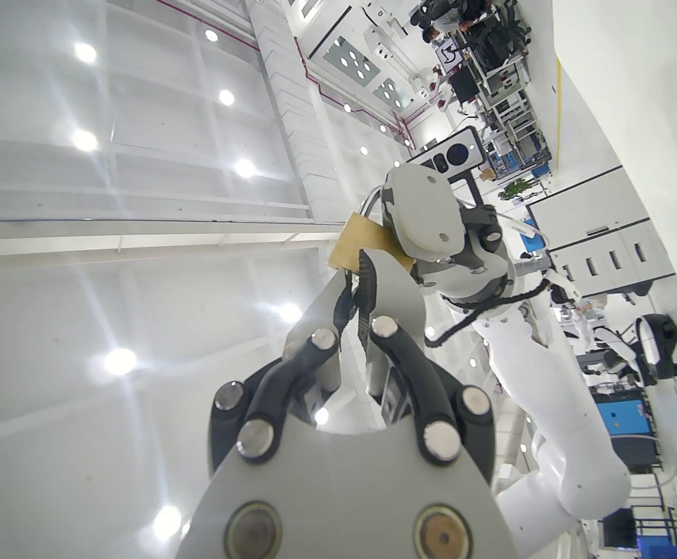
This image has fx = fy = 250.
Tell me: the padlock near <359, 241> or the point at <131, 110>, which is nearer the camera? That's the padlock near <359, 241>.
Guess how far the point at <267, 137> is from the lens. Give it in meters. Roughly 4.939 meters.
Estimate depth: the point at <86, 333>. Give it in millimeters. Approximately 2774 millimeters.
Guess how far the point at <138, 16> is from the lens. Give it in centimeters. Close to 388.1 centimeters.
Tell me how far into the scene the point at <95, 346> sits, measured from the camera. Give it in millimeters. Its depth is about 2797 millimeters.
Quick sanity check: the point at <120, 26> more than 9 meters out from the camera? No.
